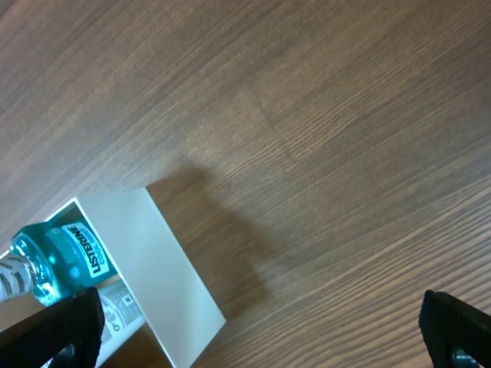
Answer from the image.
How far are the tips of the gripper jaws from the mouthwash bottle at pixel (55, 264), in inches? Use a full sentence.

The separation between the fingertips and the mouthwash bottle at pixel (55, 264) measures 9.9 inches.

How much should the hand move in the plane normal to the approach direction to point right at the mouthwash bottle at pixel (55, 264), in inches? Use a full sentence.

Aligning the claw with the mouthwash bottle at pixel (55, 264) in the gripper's own frame takes 7.0 inches to the left and 4.0 inches down.

